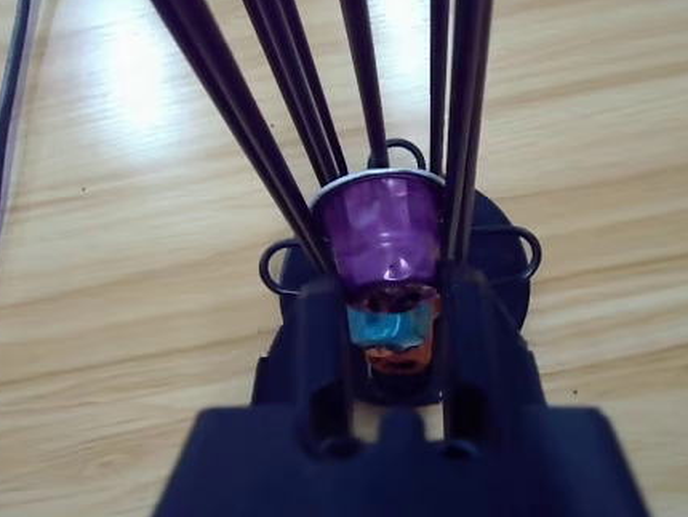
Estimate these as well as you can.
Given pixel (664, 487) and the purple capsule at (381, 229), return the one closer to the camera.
The purple capsule at (381, 229)
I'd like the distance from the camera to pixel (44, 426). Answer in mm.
218 millimeters
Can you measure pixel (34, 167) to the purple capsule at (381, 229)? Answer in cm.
24.6 centimeters
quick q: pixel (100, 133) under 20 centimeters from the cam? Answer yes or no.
No
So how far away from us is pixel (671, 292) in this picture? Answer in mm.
195 millimeters
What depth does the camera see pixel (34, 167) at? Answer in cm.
27.7 centimeters
